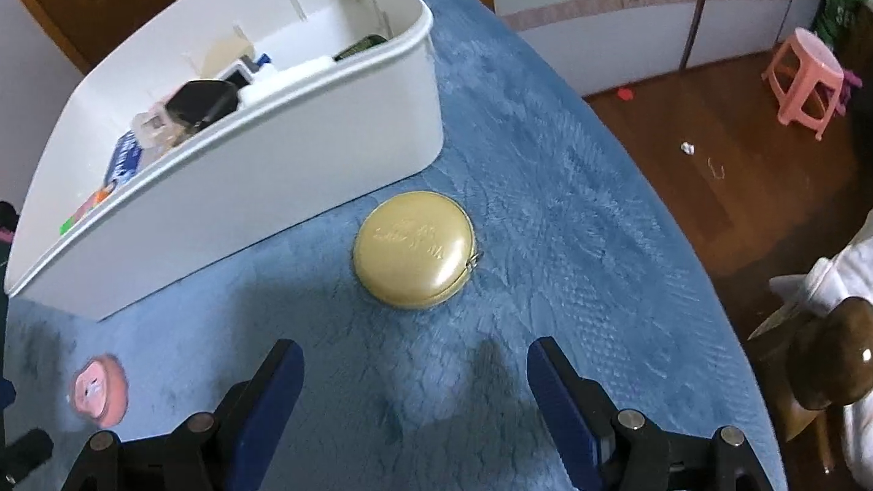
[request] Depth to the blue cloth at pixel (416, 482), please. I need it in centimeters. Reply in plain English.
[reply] The camera sees the blue cloth at pixel (416, 482) at a depth of 12.9 cm.
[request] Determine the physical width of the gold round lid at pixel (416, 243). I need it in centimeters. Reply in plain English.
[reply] For the gold round lid at pixel (416, 243), the width is 5.3 cm.
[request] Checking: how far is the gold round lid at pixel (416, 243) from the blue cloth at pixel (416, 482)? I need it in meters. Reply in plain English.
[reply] A string stretched from the gold round lid at pixel (416, 243) to the blue cloth at pixel (416, 482) would measure 0.098 m.
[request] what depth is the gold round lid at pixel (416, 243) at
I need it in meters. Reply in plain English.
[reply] From where the picture was taken, the gold round lid at pixel (416, 243) is about 0.157 m away.
